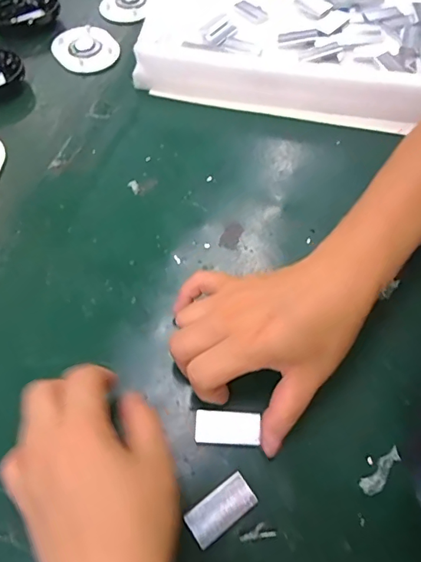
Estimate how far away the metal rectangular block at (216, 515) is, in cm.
27.1
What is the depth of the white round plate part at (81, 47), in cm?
54.6
